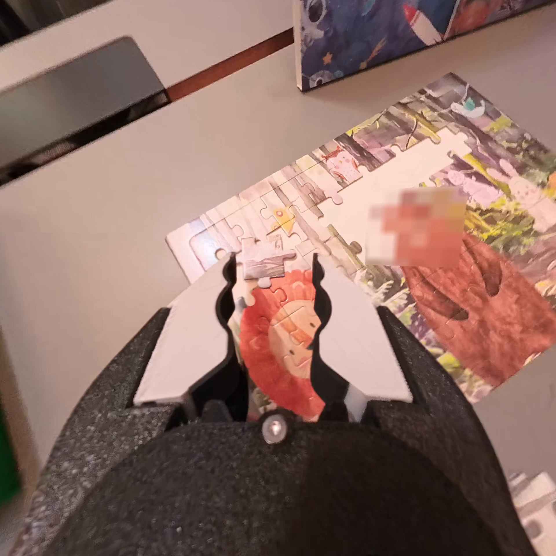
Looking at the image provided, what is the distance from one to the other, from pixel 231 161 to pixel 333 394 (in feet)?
0.654

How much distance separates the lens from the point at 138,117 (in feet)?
0.742

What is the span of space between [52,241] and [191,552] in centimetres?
24.2

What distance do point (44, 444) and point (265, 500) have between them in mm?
201

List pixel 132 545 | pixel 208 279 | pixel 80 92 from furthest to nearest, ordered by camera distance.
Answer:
pixel 80 92
pixel 208 279
pixel 132 545

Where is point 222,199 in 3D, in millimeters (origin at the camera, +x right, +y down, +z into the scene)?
(-46, -65, 194)

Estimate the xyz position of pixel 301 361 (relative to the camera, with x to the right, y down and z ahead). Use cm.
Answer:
(1.6, 5.7, 15.9)

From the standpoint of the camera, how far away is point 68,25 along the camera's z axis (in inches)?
10.23

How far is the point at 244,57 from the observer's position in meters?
0.236

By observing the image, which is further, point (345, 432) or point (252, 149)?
point (252, 149)

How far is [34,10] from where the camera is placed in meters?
1.366

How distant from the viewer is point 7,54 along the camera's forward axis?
252mm

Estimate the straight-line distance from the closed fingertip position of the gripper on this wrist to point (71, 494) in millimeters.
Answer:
128

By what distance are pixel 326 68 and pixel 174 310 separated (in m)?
0.247

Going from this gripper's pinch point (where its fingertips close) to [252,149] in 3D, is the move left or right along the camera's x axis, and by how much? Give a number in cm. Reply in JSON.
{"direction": "left", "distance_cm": 2.2}

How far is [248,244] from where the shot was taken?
182 mm

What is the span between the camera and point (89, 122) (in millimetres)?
222

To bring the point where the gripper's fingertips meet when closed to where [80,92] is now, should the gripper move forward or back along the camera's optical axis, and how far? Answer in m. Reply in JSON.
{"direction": "forward", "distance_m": 0.080}

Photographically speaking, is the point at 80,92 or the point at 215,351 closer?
the point at 215,351

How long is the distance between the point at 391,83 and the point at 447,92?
51 mm

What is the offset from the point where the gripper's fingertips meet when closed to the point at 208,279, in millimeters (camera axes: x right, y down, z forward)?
(-32, 15, -44)

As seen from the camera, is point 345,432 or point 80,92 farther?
point 80,92

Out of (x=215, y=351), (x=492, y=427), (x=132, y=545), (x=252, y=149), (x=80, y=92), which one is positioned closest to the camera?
(x=132, y=545)

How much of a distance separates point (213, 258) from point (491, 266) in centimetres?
20.5

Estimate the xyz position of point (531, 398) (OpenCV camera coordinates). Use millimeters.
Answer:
(159, 75, 146)

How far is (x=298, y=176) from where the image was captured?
0.196m

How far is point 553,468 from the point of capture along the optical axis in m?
0.136
